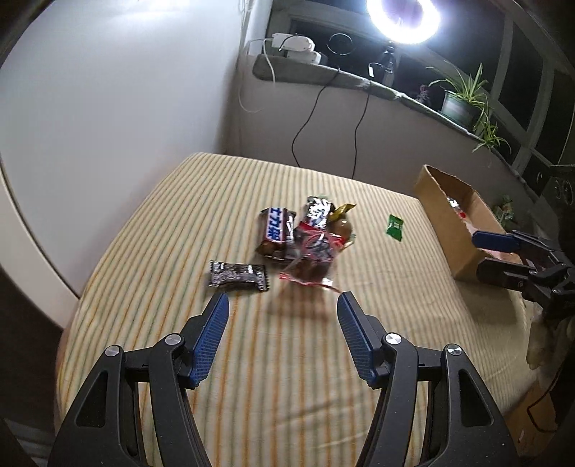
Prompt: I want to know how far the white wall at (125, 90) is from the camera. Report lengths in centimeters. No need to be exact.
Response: Roughly 15 cm

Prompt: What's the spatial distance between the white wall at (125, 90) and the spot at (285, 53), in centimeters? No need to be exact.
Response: Roughly 52 cm

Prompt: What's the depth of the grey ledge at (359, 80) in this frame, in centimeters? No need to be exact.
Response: Roughly 48 cm

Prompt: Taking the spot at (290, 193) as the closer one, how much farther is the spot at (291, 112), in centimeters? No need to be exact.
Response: Roughly 26 cm

